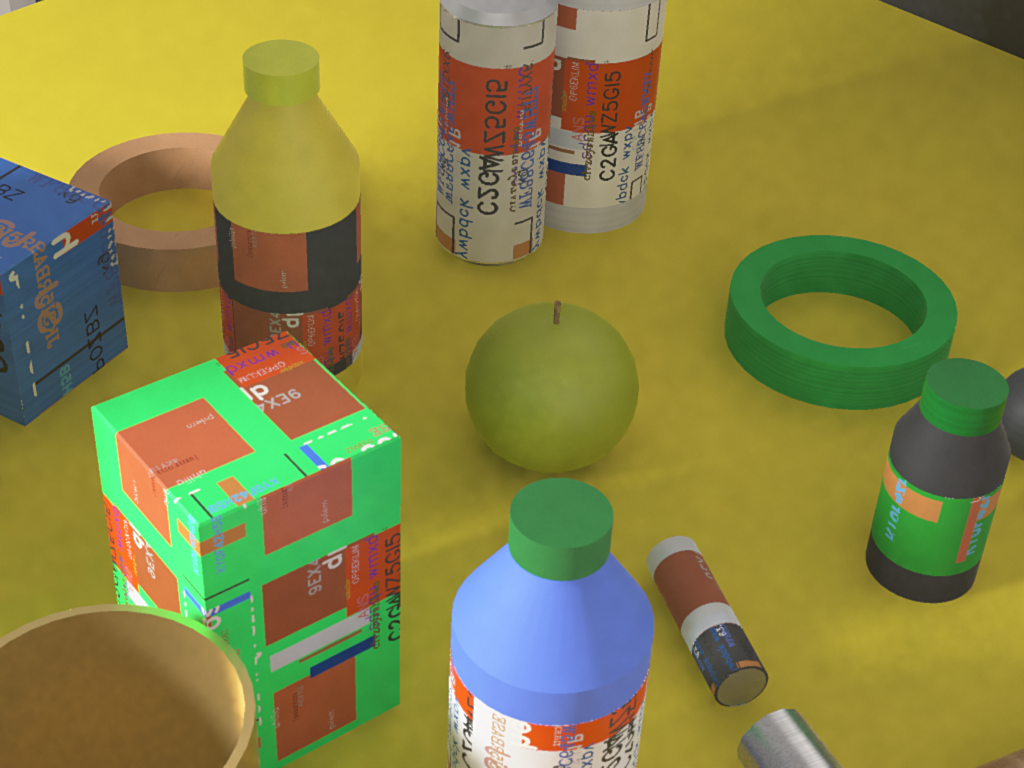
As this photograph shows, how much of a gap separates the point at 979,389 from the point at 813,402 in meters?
0.14

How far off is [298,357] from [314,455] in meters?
0.05

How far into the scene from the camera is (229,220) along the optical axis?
70.6 centimetres

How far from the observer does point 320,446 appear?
0.55m

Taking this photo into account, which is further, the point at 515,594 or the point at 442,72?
the point at 442,72

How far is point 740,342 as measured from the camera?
792 millimetres

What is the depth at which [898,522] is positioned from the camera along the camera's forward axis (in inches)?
26.28

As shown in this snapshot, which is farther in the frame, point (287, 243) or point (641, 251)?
point (641, 251)

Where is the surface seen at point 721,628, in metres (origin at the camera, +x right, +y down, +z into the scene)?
(0.076, 0.089, 0.638)

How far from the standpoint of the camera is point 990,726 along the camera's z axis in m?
0.64

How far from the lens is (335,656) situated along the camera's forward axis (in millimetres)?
591

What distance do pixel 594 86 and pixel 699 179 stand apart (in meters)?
0.12

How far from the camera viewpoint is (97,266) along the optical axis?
74.6 centimetres

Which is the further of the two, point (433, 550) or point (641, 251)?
point (641, 251)

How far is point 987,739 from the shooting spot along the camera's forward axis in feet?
2.07

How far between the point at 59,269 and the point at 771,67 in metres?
0.47

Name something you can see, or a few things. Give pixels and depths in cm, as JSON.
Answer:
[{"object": "bottle", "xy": [550, 642], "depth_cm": 50.7}]

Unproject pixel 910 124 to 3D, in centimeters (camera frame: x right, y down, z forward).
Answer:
(22.2, -14.4, 97.6)
